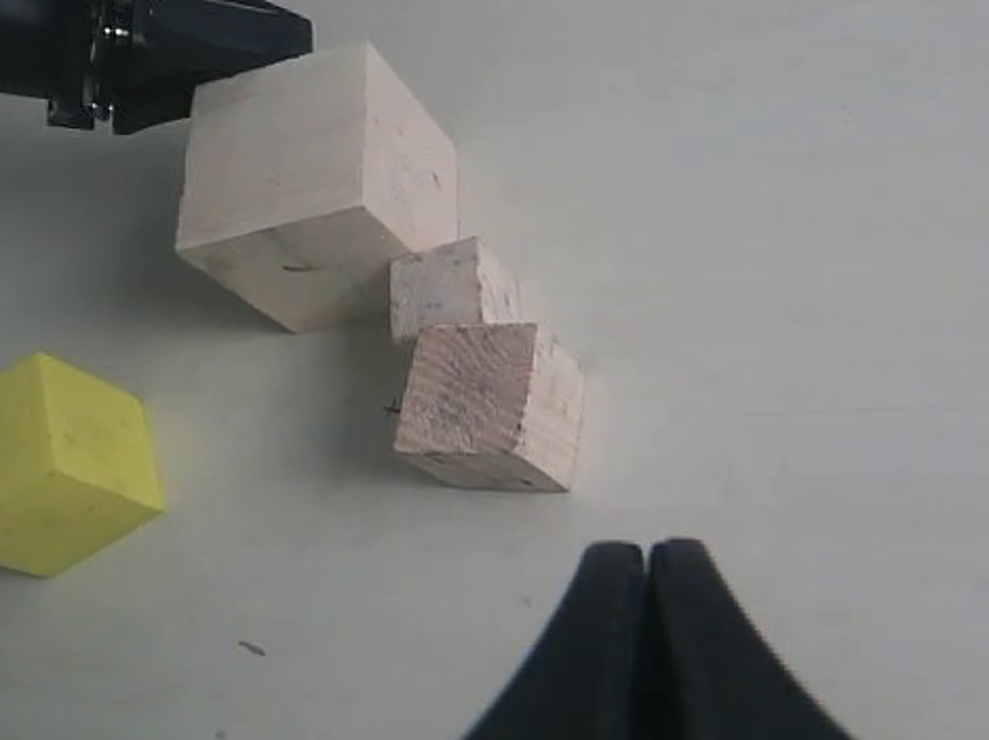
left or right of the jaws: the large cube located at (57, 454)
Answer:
Left.
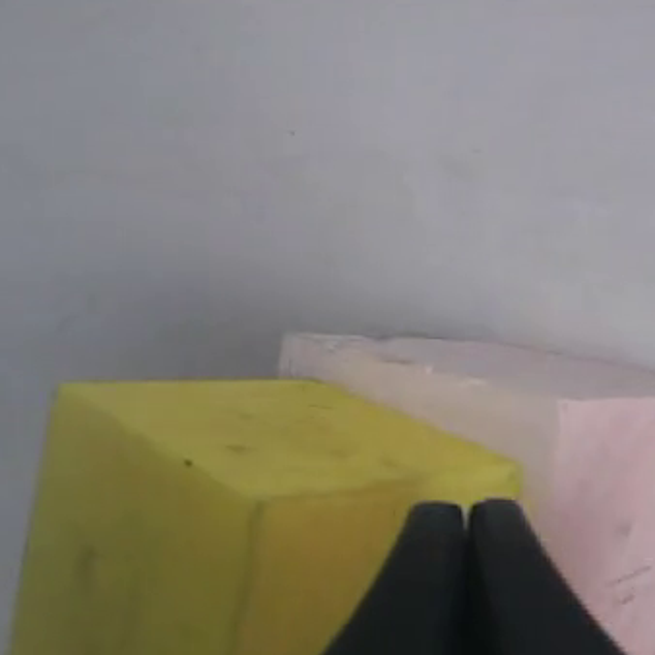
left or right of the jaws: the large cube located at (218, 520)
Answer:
Left.
